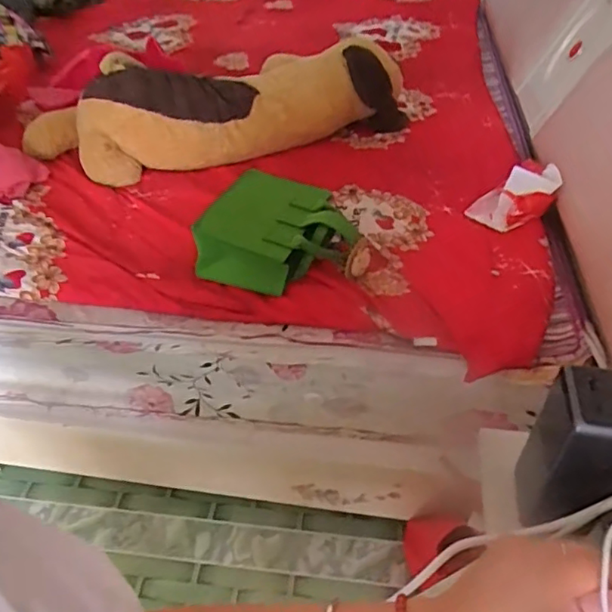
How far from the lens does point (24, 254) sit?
3.485 ft

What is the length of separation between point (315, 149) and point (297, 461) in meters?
0.743

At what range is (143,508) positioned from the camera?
1.236 metres

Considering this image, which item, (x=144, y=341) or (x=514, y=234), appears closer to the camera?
(x=144, y=341)

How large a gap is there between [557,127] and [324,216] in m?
0.593

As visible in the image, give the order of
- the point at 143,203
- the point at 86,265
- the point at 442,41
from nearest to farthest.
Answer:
the point at 86,265
the point at 143,203
the point at 442,41

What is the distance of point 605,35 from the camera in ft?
4.055

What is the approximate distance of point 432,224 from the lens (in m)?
1.112

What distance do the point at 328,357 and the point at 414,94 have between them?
0.920 meters

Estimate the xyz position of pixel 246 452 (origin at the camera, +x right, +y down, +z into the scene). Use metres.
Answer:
(-0.110, 0.273, 1.048)

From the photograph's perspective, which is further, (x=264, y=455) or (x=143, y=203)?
(x=143, y=203)

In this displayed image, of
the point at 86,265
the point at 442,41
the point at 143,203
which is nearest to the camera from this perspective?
the point at 86,265

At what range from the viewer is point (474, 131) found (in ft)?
4.519

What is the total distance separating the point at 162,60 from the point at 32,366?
2.809 ft

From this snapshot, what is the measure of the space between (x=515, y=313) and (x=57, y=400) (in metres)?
0.852

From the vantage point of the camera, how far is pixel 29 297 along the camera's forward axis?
986mm

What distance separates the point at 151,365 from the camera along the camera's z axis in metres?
0.990

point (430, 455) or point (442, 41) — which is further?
point (442, 41)

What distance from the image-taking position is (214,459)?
107.7 cm

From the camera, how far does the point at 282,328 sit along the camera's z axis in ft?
3.038

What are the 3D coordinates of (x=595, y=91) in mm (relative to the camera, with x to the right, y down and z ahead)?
(568, -421, 1106)

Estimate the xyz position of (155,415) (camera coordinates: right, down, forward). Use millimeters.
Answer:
(-284, 207, 1066)

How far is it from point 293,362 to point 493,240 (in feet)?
1.482
